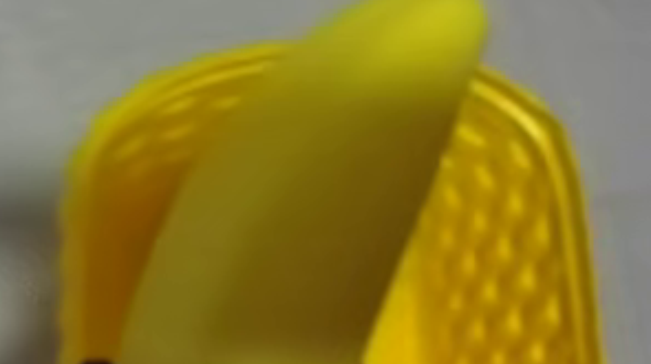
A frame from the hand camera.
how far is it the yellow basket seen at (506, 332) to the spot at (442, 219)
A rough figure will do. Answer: Best guess: 2 inches.
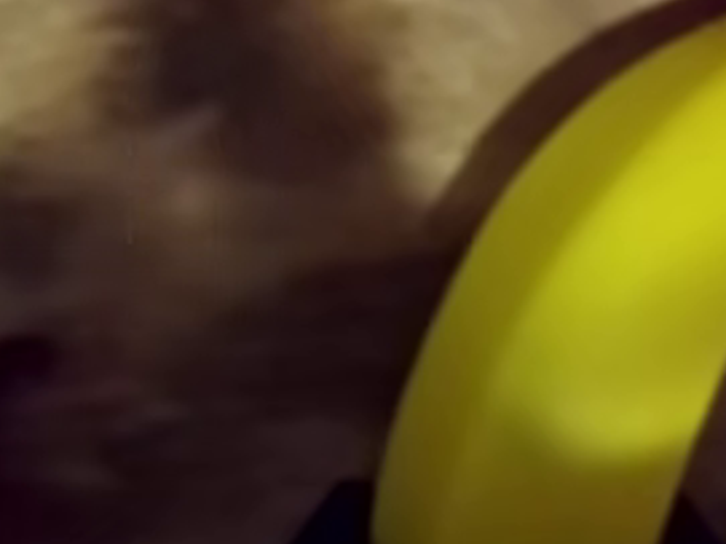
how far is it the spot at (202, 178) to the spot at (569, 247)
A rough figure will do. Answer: Best guess: 2 inches.
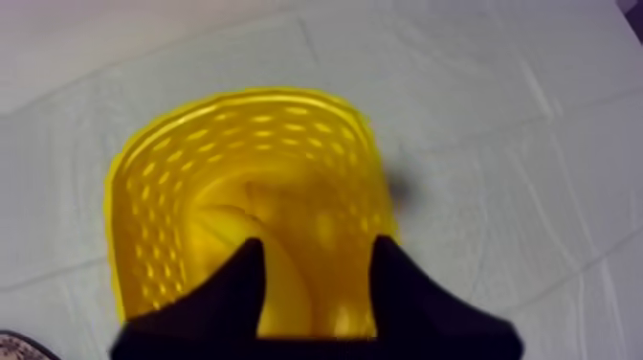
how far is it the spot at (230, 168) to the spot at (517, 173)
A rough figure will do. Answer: Best guess: 11 inches.
